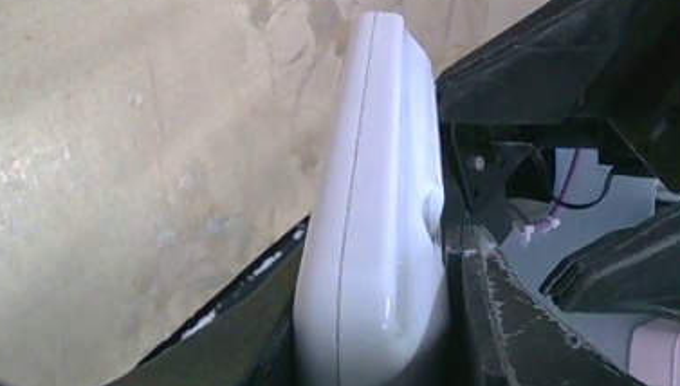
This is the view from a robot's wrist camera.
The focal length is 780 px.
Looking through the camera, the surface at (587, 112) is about 239 mm away.
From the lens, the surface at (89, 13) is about 299 mm away.
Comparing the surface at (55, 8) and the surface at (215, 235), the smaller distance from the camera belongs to the surface at (55, 8).
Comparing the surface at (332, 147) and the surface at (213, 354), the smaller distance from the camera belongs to the surface at (213, 354).
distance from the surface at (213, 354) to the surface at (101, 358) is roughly 245 mm
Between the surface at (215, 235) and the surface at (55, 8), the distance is 120 mm.
